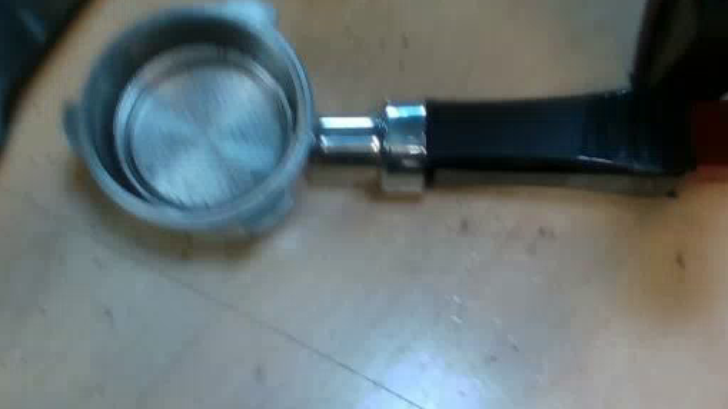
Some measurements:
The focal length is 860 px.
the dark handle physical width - 2.1 cm
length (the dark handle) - 6.9 cm
